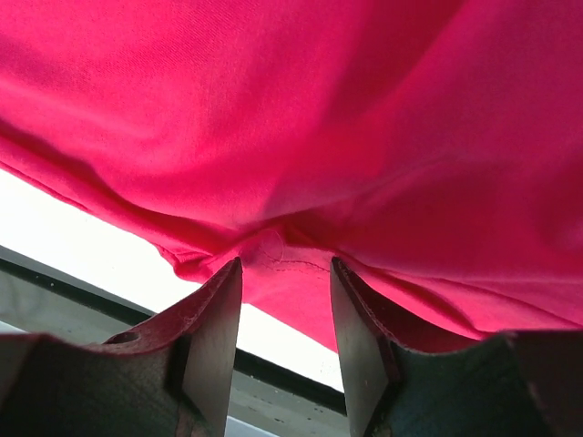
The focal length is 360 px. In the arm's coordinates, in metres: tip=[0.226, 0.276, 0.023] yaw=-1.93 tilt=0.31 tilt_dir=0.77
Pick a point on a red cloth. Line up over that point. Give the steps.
Red cloth: pixel (399, 137)
Spot straight below the gripper: (288, 261)
Gap right in the image ≈ 0.034 m
Gap up in the image ≈ 0.063 m
Image right, in the arm's axes = (cos(yaw), sin(yaw)) = (cos(-1.93), sin(-1.93)) = (-0.352, -0.936)
Image up, in the arm's axes = (-sin(yaw), cos(yaw)) = (0.936, -0.352)
Move = gap right · image right + gap up · image up = 0.034 · (-0.352, -0.936) + 0.063 · (0.936, -0.352) = (0.047, -0.054) m
Goal = tip + move = (0.226, 0.276) + (0.047, -0.054) = (0.273, 0.222) m
Length of the move = √(0.047² + (-0.054)²) = 0.072 m
Lined up before moving (within 0.02 m)? 0.072 ≥ 0.02, so no
